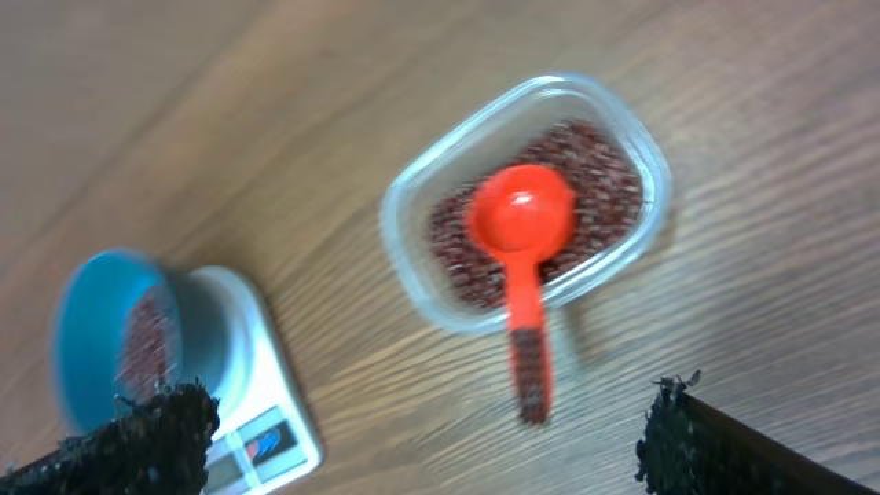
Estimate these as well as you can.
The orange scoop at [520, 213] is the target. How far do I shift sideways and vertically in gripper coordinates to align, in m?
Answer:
0.050 right, 0.024 down
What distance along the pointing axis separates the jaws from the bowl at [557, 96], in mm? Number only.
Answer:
199
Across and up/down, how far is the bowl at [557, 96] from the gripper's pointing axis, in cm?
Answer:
6.9 right, 4.2 up
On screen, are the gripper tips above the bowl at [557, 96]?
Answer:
no
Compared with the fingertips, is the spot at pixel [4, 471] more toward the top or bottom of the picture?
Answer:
bottom
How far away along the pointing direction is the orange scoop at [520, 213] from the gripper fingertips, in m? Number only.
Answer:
0.184
